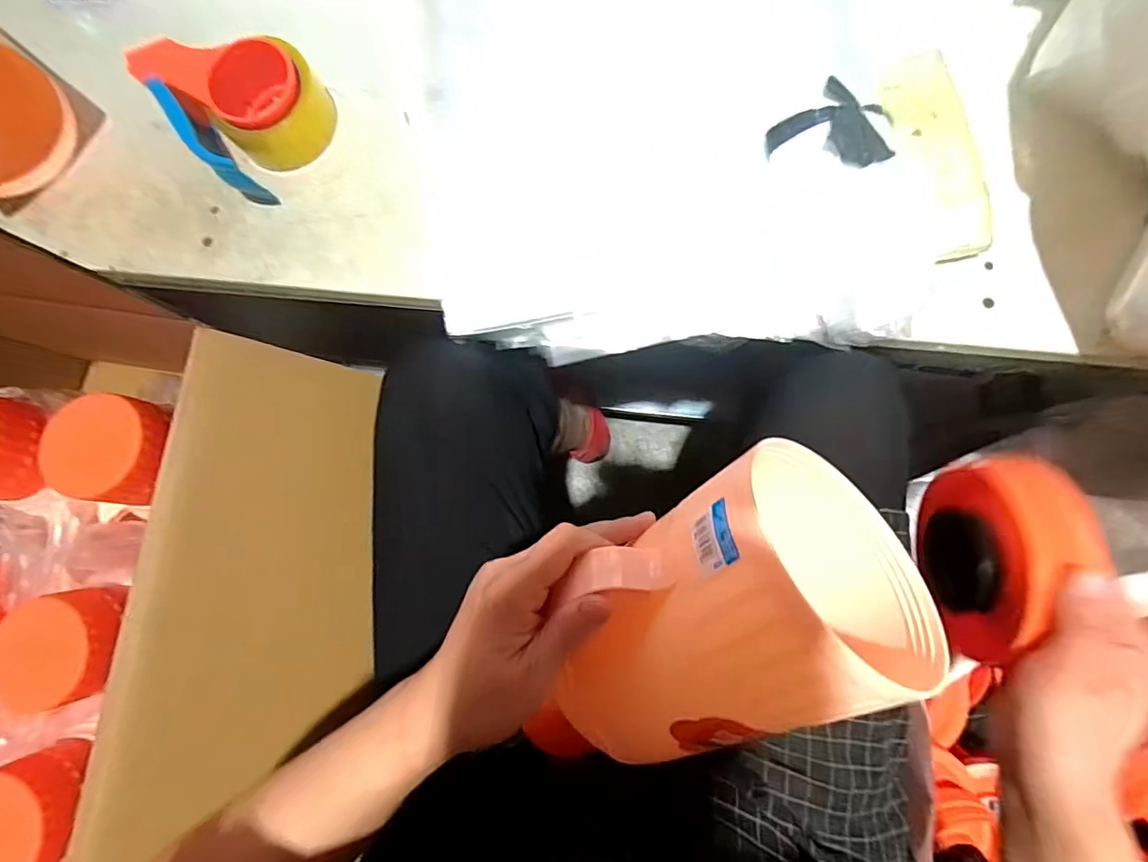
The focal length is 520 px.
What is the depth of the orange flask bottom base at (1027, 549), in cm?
31.9
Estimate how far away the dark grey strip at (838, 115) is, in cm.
41.6
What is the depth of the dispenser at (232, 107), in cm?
46.5
